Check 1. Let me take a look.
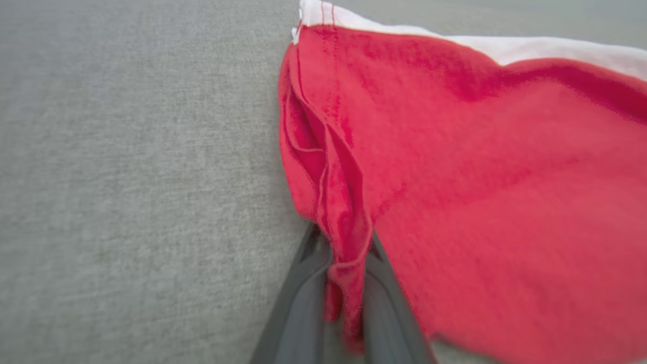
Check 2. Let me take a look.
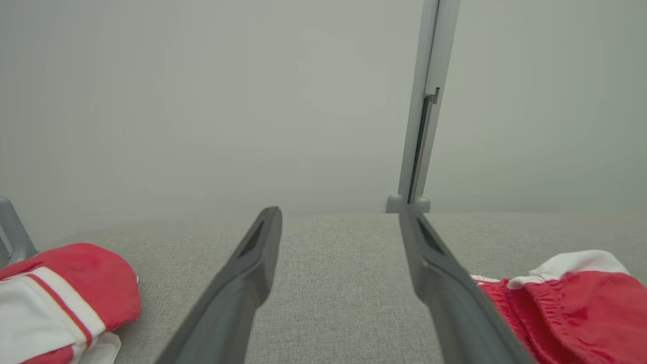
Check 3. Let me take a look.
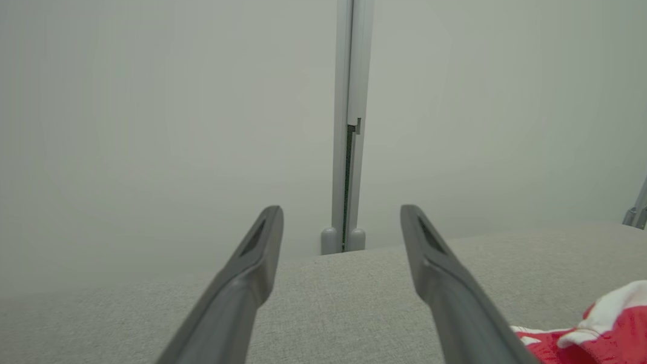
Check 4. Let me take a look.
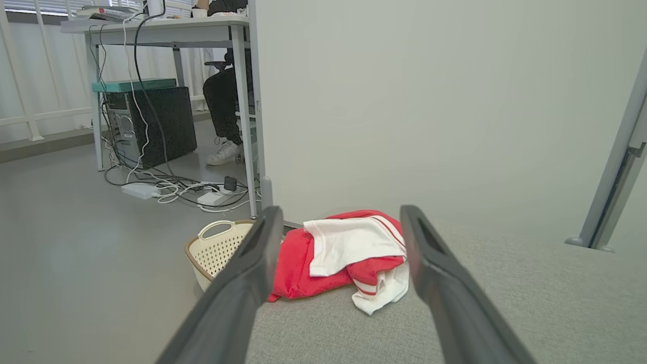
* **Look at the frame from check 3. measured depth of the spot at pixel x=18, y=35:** 48.5 cm
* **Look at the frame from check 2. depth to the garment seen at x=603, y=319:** 19.8 cm
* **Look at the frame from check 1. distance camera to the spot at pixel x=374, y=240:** 8.5 cm
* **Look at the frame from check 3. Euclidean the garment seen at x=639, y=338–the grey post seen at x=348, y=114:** 54.5 cm
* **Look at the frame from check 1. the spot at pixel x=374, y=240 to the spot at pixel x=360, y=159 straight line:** 4.1 cm
